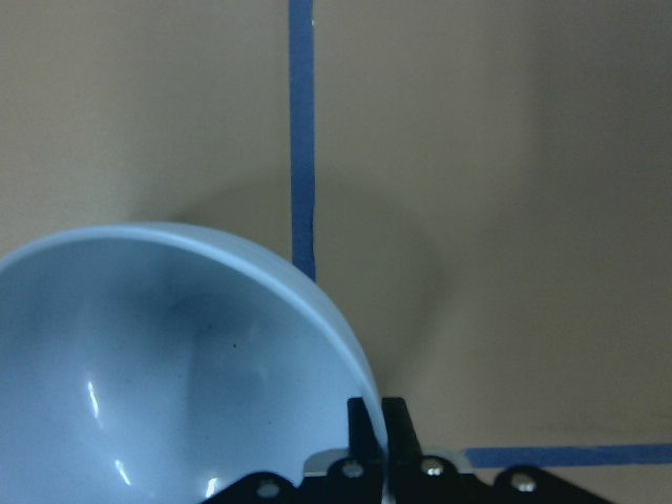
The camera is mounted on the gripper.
How much distance lies between point (98,156) and point (473,235), point to point? I need it in centimetres. Leave out the unit.
=> 15.7
Estimate depth: point (98,156). I need it in centimetres. Leave out the unit.
=> 19.9
I'd like the distance from the camera to point (180,50). I need it in centimetres. Leave out the unit.
=> 19.2
What distance is point (357,183) from the camera at? I need it in centimetres. Leave out the unit.
=> 20.2
Find the distance between point (357,183) and point (81,22). I need it in centimetres. Leave out the unit.
=> 12.4
What's the distance to point (473,235) from the camera position? I need it in centimetres. Leave out the unit.
=> 20.6
What depth does the camera see point (438,109) at? I need it in centimetres. Leave out the unit.
=> 19.7
